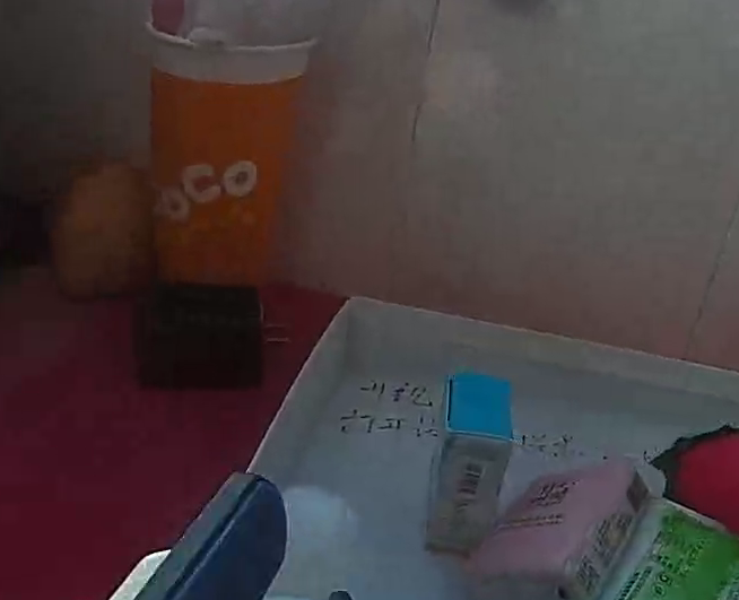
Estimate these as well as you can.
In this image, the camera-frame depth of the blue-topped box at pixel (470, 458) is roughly 0.249 m.
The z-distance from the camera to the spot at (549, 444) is 0.345 m.
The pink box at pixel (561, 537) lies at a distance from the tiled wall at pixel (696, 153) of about 0.247 m.
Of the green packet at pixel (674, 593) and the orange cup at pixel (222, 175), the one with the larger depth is the orange cup.
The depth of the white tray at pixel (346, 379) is 0.376 m.
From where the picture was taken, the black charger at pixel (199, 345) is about 0.344 m away.
